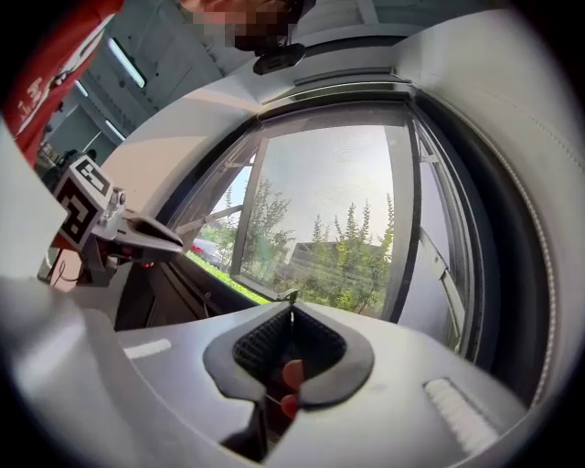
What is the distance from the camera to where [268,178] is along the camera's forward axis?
63.5cm

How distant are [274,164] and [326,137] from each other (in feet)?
0.882

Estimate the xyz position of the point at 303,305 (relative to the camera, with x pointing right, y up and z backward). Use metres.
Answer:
(0.010, -0.055, -0.099)

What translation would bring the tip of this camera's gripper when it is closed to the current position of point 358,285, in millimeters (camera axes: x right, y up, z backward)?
(231, -121, -315)

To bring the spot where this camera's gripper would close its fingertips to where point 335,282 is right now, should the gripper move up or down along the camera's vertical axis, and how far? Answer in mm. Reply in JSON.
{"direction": "down", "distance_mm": 119}

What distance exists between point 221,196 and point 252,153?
280 millimetres

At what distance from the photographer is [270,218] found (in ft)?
1.985

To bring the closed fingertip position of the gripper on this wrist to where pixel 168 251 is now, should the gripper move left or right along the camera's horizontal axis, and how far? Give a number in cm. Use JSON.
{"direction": "left", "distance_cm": 16.8}

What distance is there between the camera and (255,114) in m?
0.601

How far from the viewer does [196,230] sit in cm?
46.9

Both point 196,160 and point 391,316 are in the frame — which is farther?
point 196,160

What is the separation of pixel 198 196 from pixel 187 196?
0.043 metres

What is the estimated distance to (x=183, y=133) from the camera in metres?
0.348

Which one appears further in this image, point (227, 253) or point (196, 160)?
point (227, 253)

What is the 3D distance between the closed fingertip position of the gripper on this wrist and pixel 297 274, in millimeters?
429

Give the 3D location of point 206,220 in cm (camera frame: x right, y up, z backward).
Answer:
(-33.2, 5.0, -49.1)

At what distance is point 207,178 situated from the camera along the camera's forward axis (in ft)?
1.443

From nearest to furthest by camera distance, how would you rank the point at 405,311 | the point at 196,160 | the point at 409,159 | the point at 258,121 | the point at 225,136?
the point at 405,311, the point at 409,159, the point at 196,160, the point at 225,136, the point at 258,121

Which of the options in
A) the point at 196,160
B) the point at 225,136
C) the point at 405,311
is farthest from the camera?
the point at 225,136

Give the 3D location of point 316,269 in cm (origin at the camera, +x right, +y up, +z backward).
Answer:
(9.2, -13.0, -49.1)

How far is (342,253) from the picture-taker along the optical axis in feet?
1.498

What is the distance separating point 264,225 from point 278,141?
44.2 cm

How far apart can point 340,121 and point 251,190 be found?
0.507 metres

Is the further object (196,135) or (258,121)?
(258,121)

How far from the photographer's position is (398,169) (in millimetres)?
392

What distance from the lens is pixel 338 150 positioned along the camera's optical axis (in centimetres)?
49.6

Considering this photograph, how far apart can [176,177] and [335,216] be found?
574 mm
